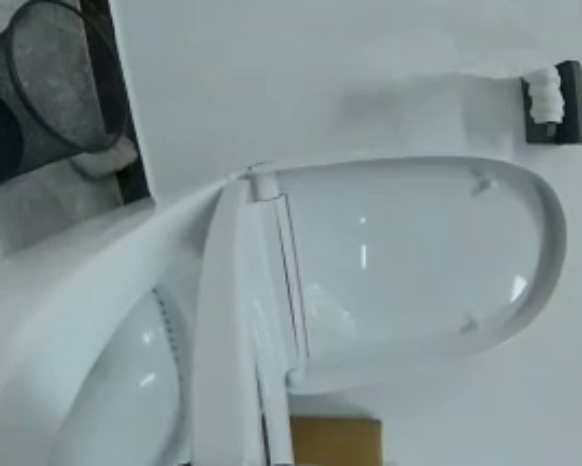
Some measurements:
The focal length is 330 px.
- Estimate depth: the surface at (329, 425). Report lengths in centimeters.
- 82.6 centimeters
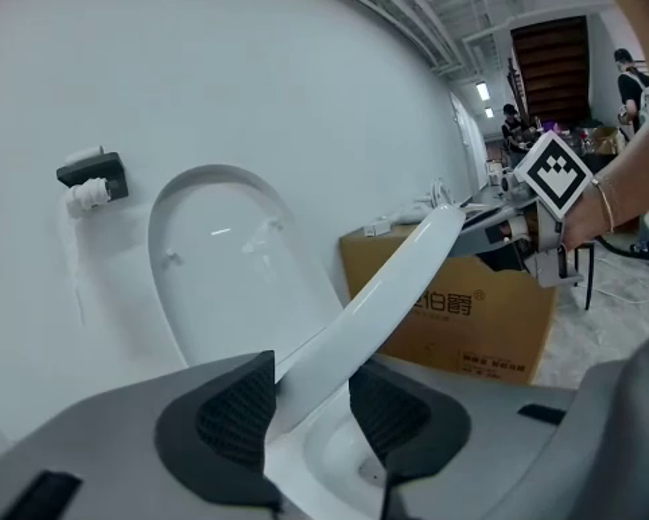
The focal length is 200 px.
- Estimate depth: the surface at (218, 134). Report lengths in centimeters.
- 55.3 centimeters
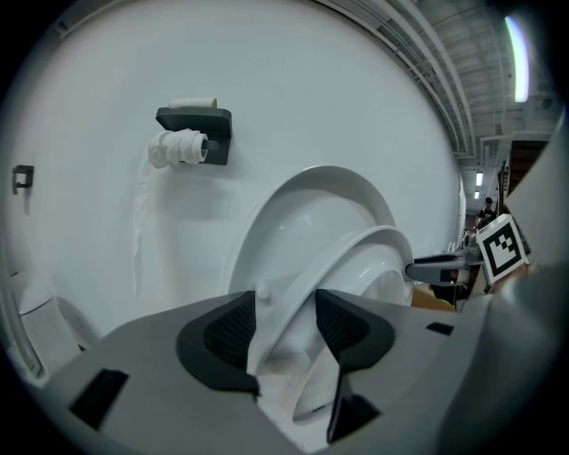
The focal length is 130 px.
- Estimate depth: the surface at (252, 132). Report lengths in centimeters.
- 30.2 centimeters
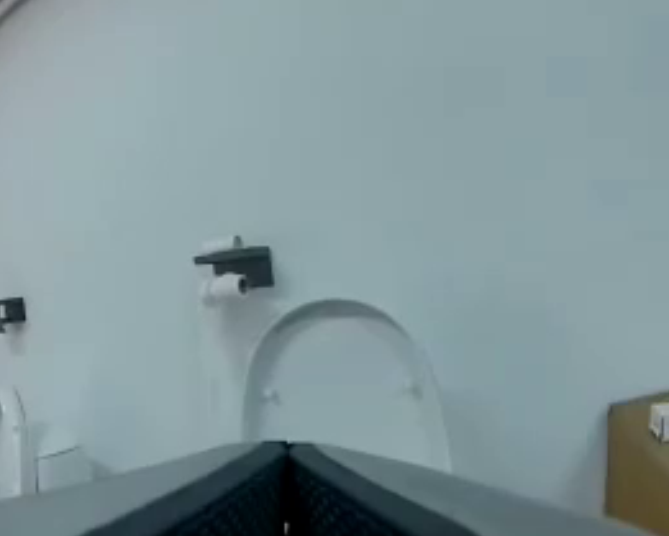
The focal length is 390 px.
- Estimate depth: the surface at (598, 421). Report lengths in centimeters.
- 72.5 centimeters
